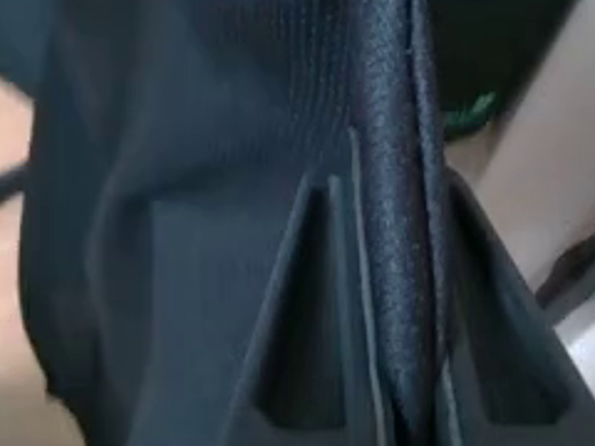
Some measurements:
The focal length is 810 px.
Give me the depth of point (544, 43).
Point (544, 43) sits about 0.620 m away.
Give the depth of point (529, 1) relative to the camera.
Maybe 0.570 m.
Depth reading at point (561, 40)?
Roughly 0.605 m from the viewpoint.
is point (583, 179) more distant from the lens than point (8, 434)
No
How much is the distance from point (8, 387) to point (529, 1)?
I get 0.869 m.
